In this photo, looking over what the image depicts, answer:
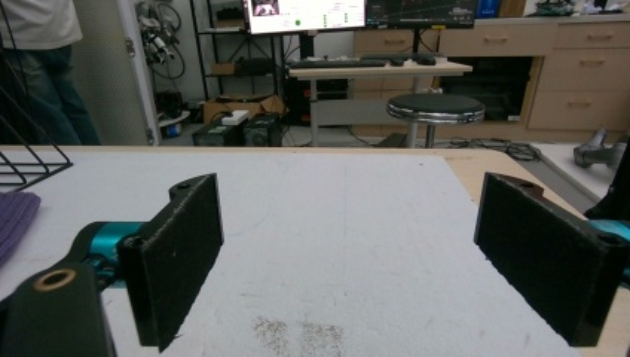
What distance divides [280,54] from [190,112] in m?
1.033

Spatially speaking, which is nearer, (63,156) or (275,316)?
(275,316)

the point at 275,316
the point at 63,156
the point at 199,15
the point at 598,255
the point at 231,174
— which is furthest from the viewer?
the point at 199,15

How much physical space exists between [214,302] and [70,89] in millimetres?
1873

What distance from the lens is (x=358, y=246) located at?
0.823 ft

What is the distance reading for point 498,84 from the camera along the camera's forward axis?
2.361 meters

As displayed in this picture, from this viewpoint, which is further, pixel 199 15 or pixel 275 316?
pixel 199 15

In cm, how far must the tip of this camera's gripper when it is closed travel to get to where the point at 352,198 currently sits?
21.2

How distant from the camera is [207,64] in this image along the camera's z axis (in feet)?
10.656

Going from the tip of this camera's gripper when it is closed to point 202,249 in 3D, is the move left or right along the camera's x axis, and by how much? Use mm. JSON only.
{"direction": "left", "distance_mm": 39}

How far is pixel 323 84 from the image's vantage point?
8.990 ft

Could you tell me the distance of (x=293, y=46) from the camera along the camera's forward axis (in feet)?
10.205

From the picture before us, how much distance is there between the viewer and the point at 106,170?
0.410m

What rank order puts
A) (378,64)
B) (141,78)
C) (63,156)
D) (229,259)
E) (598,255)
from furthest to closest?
1. (141,78)
2. (378,64)
3. (63,156)
4. (229,259)
5. (598,255)

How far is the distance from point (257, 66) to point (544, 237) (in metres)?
3.107

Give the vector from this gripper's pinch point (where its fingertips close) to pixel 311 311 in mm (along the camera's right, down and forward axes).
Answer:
(-11, 74, 81)

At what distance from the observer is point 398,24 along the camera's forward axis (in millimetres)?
1677

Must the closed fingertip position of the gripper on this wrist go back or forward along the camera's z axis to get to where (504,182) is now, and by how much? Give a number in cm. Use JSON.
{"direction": "back", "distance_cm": 2.2}

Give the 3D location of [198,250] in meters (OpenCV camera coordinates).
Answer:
(-0.031, 0.019, 0.084)

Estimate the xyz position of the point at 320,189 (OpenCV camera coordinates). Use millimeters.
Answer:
(5, 13, 342)

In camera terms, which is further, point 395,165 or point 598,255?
point 395,165

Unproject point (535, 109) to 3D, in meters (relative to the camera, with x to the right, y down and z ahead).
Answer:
(1.595, -0.494, 2.320)

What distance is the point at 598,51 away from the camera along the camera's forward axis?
2.109 m

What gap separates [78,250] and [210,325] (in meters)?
0.139

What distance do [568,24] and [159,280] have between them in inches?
110.24

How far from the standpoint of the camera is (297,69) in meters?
1.435

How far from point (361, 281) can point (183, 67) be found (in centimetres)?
350.6
